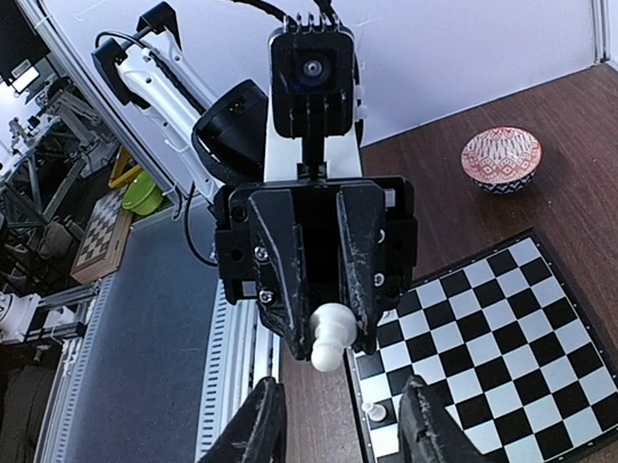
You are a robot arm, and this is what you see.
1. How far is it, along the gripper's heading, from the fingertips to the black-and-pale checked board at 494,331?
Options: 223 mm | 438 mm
223 mm
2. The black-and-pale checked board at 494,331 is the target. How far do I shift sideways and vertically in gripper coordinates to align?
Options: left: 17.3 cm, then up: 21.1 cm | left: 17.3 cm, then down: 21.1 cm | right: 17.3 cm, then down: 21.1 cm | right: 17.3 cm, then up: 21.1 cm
right: 17.3 cm, then down: 21.1 cm
